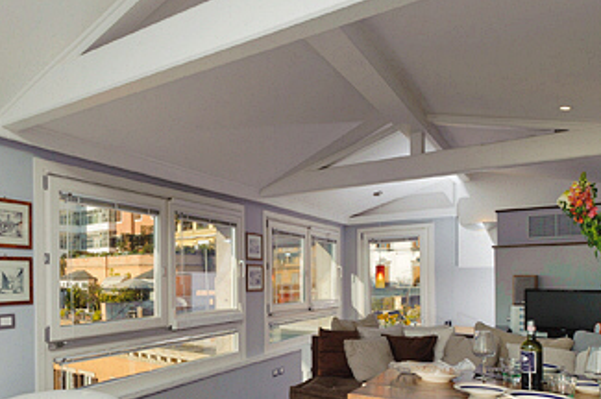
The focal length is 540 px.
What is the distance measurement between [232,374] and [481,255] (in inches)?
150

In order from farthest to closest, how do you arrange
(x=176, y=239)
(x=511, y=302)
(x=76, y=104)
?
1. (x=511, y=302)
2. (x=176, y=239)
3. (x=76, y=104)

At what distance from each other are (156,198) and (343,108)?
4.88ft

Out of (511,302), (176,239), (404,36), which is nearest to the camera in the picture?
(404,36)

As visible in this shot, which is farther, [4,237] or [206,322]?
[206,322]

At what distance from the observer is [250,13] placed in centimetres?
186

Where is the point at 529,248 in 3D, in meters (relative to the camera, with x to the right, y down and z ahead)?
(2.33, 0.58, 6.51)

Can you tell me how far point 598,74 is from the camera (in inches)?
121

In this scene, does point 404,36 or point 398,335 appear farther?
point 398,335

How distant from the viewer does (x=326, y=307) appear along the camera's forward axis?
23.2 feet

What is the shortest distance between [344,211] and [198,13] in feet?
18.0

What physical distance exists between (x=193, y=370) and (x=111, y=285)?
1.21m

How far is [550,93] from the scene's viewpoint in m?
3.47

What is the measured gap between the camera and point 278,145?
463 cm

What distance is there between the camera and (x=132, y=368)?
3655mm

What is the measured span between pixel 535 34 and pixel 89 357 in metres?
2.90

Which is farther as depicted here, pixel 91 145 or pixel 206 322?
pixel 206 322

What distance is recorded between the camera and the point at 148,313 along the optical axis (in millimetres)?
3856

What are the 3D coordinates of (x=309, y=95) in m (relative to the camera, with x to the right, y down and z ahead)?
(0.01, -0.66, 3.72)

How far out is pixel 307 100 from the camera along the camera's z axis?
12.5 feet

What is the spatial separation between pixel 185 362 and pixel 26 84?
2584 millimetres

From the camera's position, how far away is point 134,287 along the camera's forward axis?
3.73 m

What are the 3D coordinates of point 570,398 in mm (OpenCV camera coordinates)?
(1004, 785, 2323)
